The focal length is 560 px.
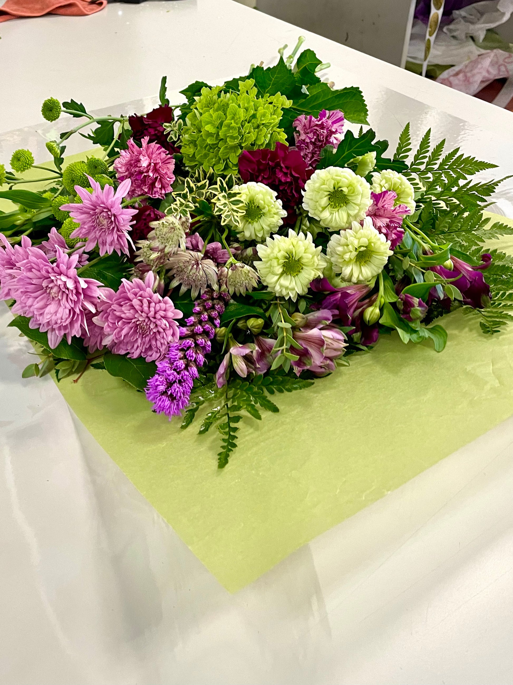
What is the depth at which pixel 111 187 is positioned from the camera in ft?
1.65

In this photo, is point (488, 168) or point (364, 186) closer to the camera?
point (364, 186)

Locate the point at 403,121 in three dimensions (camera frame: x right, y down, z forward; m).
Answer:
(0.28, -0.43, 1.08)

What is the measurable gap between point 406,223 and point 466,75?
188cm

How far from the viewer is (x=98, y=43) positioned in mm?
1498

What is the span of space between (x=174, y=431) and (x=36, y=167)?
39 centimetres

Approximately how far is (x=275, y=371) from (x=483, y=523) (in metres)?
0.23

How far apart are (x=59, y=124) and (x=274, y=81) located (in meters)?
0.57

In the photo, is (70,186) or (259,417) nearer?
(259,417)

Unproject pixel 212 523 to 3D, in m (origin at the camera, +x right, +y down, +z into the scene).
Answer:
(-0.04, 0.15, 0.45)

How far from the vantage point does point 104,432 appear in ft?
1.72

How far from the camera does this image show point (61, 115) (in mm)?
1137

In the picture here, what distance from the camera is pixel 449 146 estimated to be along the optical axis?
984 millimetres

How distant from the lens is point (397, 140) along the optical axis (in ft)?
3.33

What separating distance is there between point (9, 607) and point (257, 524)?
20 centimetres

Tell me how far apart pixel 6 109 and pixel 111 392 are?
2.95 ft

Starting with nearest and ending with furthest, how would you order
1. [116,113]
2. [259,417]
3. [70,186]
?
[259,417]
[70,186]
[116,113]

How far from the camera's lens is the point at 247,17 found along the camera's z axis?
1.63 meters

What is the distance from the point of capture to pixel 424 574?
45cm

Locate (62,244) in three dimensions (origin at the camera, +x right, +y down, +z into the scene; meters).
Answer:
(-0.20, -0.10, 0.57)

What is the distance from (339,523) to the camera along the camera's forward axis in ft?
1.54

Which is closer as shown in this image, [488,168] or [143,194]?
[143,194]

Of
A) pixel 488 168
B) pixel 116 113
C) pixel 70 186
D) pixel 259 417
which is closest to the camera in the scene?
pixel 259 417
